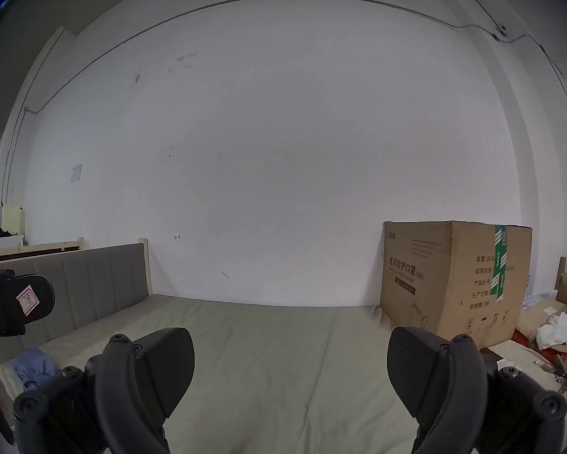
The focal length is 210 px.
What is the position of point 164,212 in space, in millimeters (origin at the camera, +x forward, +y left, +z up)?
(1212, 775, 105)

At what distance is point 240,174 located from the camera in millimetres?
1169

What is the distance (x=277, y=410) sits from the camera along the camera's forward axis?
38.3cm

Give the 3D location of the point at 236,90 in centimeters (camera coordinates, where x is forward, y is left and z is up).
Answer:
(117.3, 31.6, 91.2)

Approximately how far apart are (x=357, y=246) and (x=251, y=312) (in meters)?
0.690

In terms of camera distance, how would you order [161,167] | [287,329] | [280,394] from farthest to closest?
[161,167] → [287,329] → [280,394]

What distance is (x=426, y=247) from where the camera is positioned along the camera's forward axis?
640 mm

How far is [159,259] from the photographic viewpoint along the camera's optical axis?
1218 mm

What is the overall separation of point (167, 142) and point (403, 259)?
1.582 metres

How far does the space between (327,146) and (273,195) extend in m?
0.426

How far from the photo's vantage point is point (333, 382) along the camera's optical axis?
483 mm

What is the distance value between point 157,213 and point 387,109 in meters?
1.630

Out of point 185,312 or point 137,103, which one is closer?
point 185,312

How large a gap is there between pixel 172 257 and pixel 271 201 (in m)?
0.732

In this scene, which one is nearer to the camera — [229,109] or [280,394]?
[280,394]

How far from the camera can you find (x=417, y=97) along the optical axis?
103.4 centimetres

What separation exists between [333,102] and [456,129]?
0.899 meters

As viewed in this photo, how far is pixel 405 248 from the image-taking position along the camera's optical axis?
0.826 m

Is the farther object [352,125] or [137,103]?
[137,103]

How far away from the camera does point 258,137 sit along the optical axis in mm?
1160

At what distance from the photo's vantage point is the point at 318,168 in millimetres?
1131

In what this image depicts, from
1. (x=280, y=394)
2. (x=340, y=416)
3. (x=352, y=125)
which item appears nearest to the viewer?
(x=340, y=416)

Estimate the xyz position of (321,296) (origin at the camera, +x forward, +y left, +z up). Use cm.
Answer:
(112.7, -21.6, -39.6)
